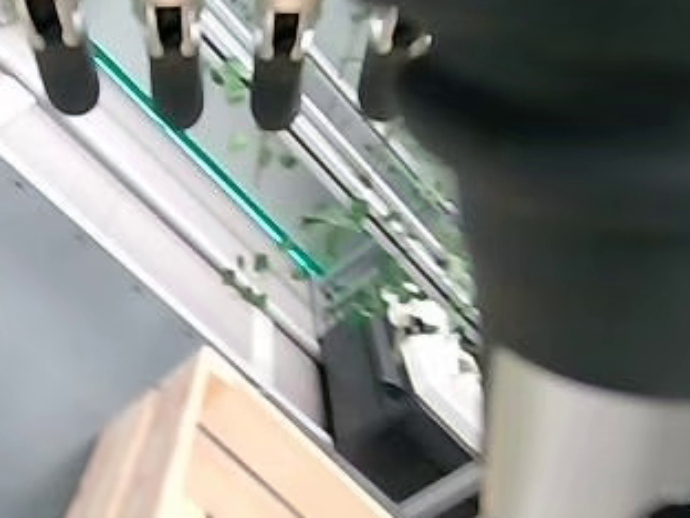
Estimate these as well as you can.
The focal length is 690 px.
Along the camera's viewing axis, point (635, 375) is 6.5 cm out.
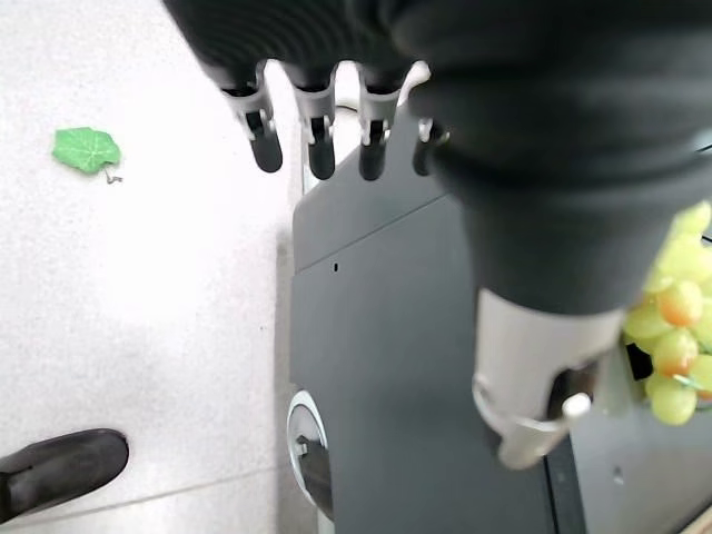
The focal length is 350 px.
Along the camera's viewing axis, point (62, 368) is 41.7 cm out.
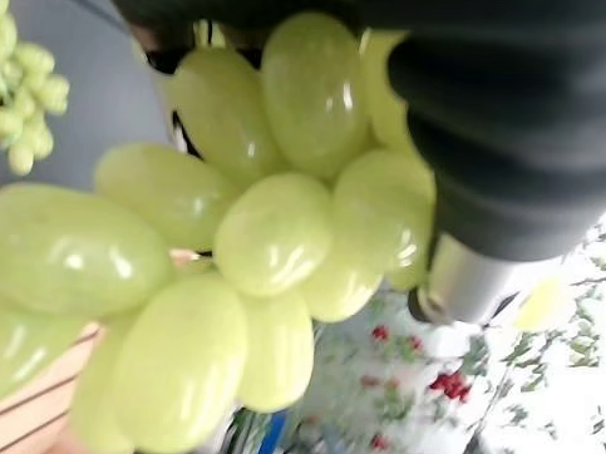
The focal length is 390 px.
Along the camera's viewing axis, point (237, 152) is 9.6 cm out.
